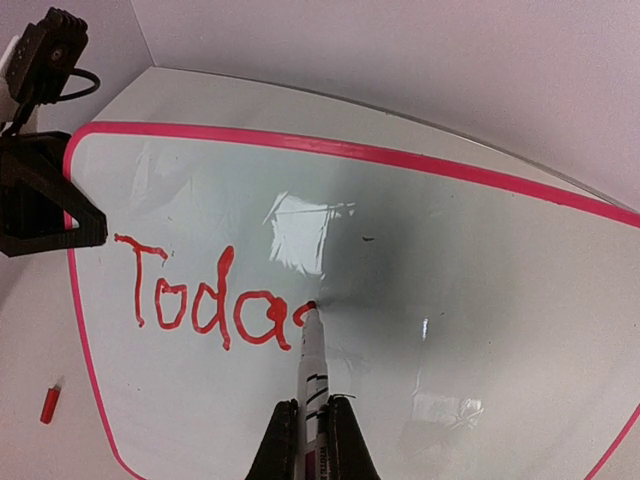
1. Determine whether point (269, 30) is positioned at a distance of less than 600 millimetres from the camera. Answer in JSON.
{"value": true}
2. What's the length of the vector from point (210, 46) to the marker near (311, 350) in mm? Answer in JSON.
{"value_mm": 580}
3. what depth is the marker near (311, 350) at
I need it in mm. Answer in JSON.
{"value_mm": 116}
